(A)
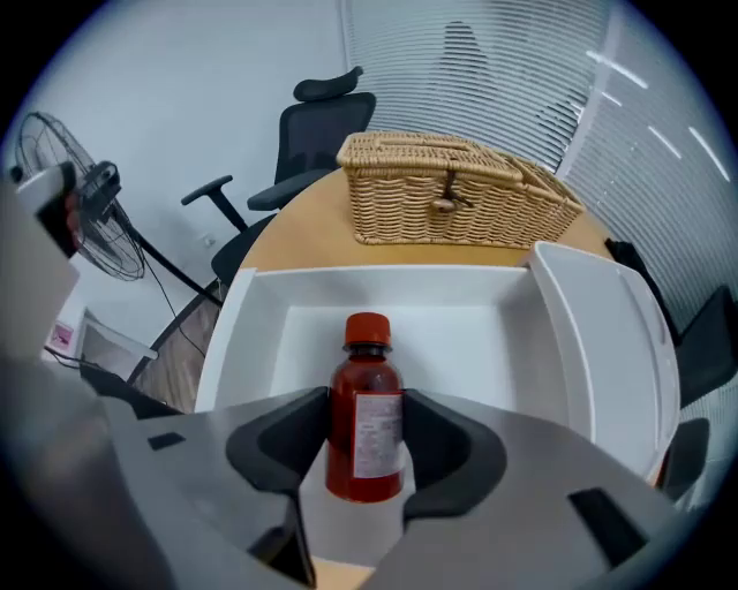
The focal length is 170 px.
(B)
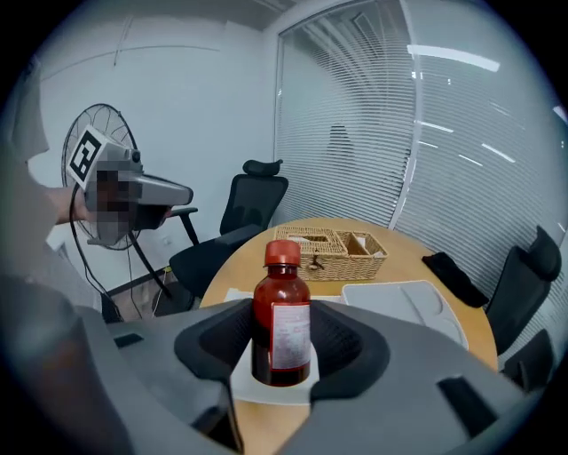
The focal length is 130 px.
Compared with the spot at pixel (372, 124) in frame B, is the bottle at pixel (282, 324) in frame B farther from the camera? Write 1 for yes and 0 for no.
0
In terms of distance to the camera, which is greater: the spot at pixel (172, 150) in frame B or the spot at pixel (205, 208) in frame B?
The spot at pixel (205, 208) in frame B.
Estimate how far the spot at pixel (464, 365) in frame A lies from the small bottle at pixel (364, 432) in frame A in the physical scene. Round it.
8 cm.
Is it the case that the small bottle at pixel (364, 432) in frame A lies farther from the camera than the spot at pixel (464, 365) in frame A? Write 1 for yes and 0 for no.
0
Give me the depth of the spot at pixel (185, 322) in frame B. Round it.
5 cm.
